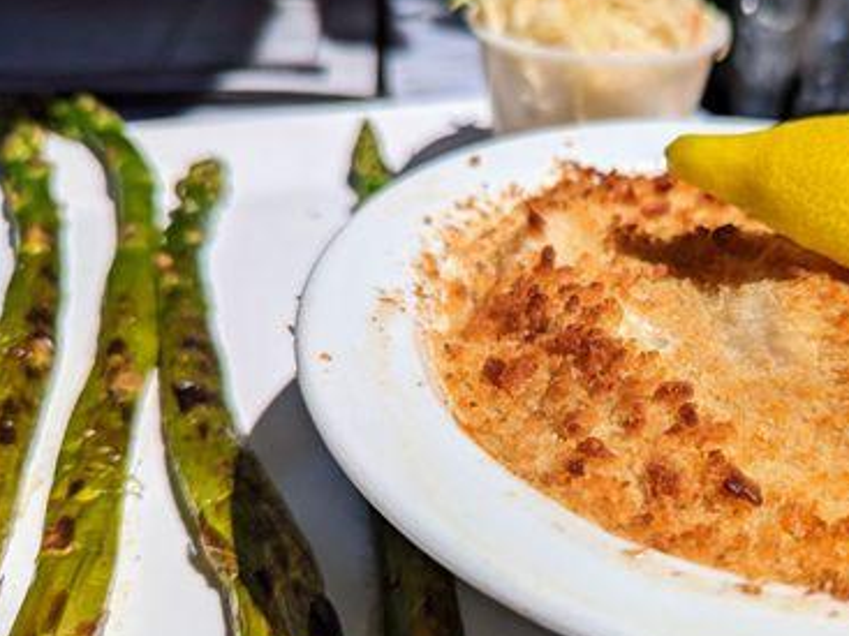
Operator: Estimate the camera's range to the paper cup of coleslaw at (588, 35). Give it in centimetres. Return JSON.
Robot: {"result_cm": 40.0}
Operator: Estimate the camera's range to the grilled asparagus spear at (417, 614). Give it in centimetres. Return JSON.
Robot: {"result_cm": 24.1}
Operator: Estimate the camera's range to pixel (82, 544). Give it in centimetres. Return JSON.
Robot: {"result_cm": 24.9}
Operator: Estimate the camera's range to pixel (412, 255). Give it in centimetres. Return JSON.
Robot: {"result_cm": 28.3}
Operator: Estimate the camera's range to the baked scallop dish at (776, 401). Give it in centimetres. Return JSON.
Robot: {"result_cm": 25.6}
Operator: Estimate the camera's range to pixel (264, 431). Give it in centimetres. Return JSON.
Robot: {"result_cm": 29.0}
